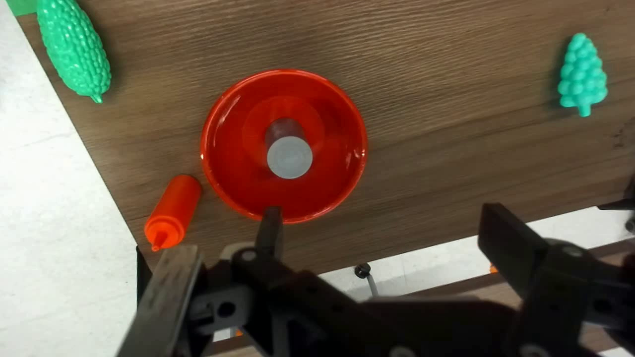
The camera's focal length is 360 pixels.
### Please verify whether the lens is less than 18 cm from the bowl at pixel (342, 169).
no

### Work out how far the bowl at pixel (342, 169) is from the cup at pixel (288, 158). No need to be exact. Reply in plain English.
Going straight from the bowl at pixel (342, 169) to the cup at pixel (288, 158) covers 6 cm.

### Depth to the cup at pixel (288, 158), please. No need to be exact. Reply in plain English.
From the lens, the cup at pixel (288, 158) is about 34 cm away.

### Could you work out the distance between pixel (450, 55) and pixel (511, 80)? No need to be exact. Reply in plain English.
Measured point to point, pixel (450, 55) and pixel (511, 80) are 8 cm apart.

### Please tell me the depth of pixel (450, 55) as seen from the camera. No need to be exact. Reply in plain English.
By my estimate, pixel (450, 55) is 38 cm from the camera.

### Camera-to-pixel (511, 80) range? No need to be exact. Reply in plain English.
The scene depth at pixel (511, 80) is 40 cm.

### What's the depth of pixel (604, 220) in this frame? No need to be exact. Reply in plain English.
By my estimate, pixel (604, 220) is 159 cm from the camera.

